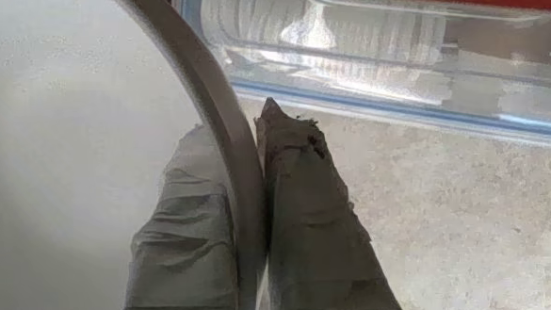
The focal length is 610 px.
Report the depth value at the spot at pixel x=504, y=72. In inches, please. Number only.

14.0

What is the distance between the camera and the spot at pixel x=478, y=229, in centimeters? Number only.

67.5

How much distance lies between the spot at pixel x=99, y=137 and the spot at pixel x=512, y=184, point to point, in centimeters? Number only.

57.6

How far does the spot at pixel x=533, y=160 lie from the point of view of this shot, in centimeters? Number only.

64.5

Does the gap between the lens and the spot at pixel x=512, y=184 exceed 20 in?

yep

